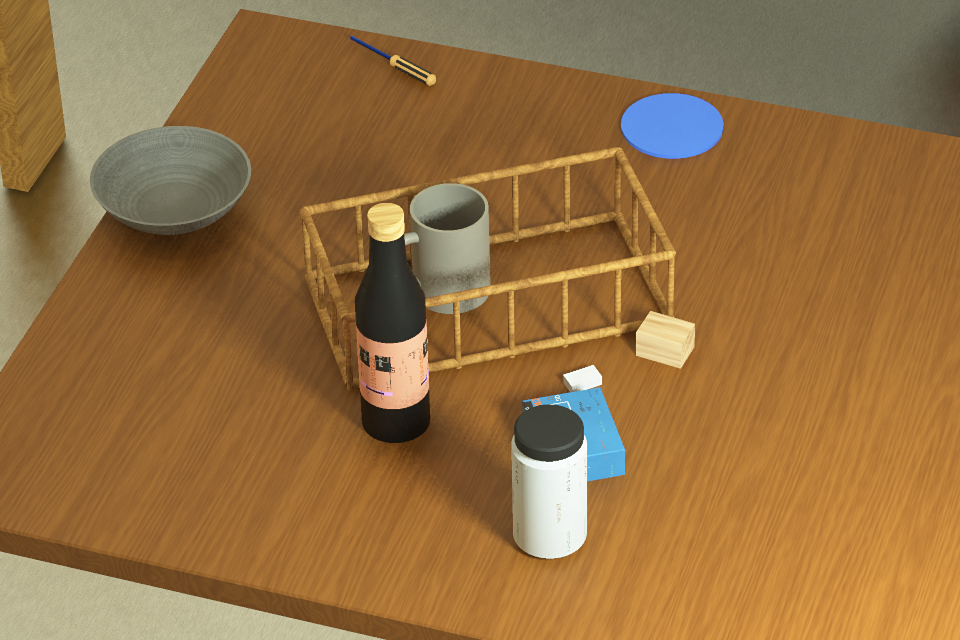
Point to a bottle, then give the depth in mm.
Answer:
(391,335), 2717 mm

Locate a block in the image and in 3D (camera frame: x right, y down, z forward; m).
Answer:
[665,339], at (0.164, 0.017, 2.852)

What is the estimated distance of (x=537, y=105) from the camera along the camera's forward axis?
3.161 metres

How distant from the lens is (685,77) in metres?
4.744

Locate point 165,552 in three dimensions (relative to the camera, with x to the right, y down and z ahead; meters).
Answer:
(-0.263, 0.195, 2.702)

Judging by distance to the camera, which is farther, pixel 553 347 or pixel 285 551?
pixel 553 347

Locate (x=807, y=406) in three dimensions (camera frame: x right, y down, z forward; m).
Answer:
(0.287, 0.076, 2.823)

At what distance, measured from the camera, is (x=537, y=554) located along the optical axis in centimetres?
267.9

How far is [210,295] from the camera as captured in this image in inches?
116.26

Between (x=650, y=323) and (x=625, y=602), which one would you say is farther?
(x=650, y=323)

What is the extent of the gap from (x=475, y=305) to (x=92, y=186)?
1.260ft

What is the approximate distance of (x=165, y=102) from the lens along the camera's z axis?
4723mm

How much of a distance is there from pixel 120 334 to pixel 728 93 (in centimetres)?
195.5

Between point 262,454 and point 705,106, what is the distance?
63.2 centimetres

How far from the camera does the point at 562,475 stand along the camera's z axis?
2619mm

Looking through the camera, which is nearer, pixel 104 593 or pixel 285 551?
pixel 285 551

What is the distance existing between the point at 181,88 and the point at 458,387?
1.985m

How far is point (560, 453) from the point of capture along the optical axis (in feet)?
8.550

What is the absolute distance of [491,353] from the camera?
287.0 cm
